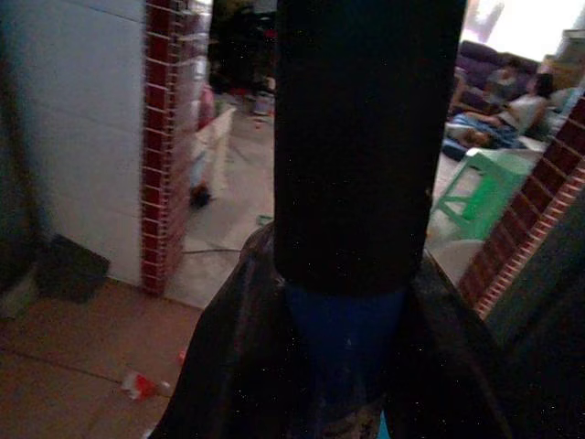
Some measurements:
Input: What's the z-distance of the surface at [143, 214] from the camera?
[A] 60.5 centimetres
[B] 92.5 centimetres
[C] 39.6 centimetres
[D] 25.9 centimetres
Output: B
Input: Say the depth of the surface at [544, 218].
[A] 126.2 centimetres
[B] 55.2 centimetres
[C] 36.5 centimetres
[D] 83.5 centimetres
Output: D
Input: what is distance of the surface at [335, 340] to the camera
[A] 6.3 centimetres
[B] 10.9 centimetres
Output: A
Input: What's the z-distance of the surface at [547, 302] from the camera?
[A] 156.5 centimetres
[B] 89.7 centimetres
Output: B
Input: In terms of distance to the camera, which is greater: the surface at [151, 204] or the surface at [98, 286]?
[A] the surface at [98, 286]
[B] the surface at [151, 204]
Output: A
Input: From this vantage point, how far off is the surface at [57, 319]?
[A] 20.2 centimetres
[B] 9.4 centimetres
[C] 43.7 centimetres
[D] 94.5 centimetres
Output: D
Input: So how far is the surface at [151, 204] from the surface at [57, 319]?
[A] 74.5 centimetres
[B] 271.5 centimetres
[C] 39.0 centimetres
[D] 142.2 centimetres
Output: C
